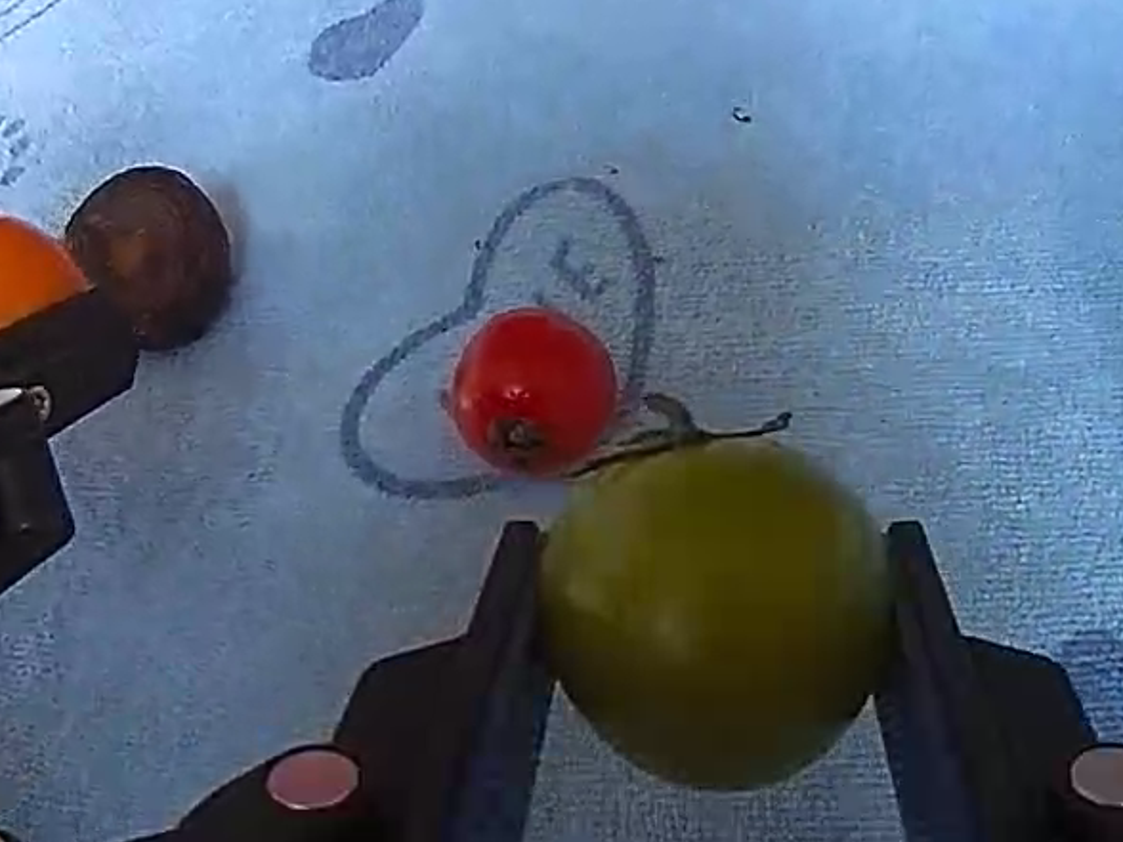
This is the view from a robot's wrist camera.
Is the sign of range_to(the green tomato at (711, 611)) minus range_to(the dark brown fruit at (153, 254)) negative or positive? -> Negative.
Which side of the red tomato at (531, 384) is the dark brown fruit at (153, 254) not on, right or left? -> Right.
Moving the dark brown fruit at (153, 254) and the green tomato at (711, 611) only sideways so that one eclipses the other as seen from the camera, which does the eclipsing, the dark brown fruit at (153, 254) or the green tomato at (711, 611)? -> The green tomato.
Ignoring the half of the frame that the dark brown fruit at (153, 254) is in, which half remains to look at, right or left? -> Right.
If the red tomato at (531, 384) and the green tomato at (711, 611) got mixed up and traded places, where would the green tomato at (711, 611) sit relative to the red tomato at (531, 384) afterward, right or left? -> Left.
Taking the top-left corner as the origin, which would have the maximum y pixel coordinate, the green tomato at (711, 611) or the red tomato at (531, 384)? -> The green tomato.
